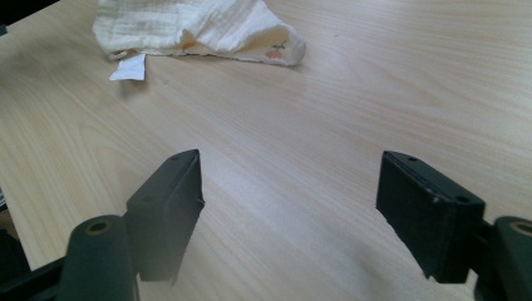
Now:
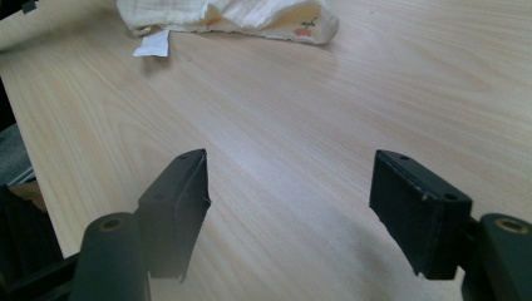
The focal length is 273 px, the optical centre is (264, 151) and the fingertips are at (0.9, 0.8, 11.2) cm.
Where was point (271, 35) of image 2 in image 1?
[244, 58]
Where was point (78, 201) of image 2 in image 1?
[53, 227]
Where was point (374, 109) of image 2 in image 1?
[341, 125]
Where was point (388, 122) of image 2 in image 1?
[354, 136]
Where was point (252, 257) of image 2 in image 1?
[231, 273]
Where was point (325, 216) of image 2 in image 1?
[298, 228]
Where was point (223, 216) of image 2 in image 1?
[202, 233]
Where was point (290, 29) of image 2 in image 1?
[262, 52]
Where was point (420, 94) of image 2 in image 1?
[382, 110]
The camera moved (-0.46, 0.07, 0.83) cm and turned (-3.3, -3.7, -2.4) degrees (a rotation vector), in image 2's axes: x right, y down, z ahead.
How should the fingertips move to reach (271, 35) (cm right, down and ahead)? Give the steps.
In image 1: (244, 58)
Lens distortion: small
Corrected for the turn = (244, 58) rotated by (3.3, 3.7, 2.4) degrees = (266, 40)
Parallax in x = 266 − 271 = -5 px, too small to triangulate
Depth by eye ≈ 23.5 cm
Right of the camera = (x − centre x) × depth / focal length = (271 − 264) × 23.5 / 273 = 0.6 cm
Down from the camera = (y − centre y) × depth / focal length = (35 − 151) × 23.5 / 273 = -10.0 cm
From the fingertips = (right, down, depth) − fingertips = (0.6, -10.0, 23.5) − (0.9, 0.8, 11.2) = (-0.3, -10.8, 12.3) cm
Between the fingers? no
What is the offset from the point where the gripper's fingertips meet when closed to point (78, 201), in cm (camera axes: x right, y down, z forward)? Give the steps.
In image 1: (53, 227)
Lens distortion: small
Corrected for the turn = (53, 227) rotated by (3.3, 3.7, 2.4) degrees = (80, 199)
Parallax in x = 80 − 78 = 2 px, too small to triangulate
Depth by eye ≈ 17.8 cm
Right of the camera ≈ -12.3 cm
Down from the camera ≈ 3.3 cm
From the fingertips = (right, down, depth) − fingertips = (-12.3, 3.3, 17.8) − (0.9, 0.8, 11.2) = (-13.2, 2.5, 6.6) cm
Between the fingers? no
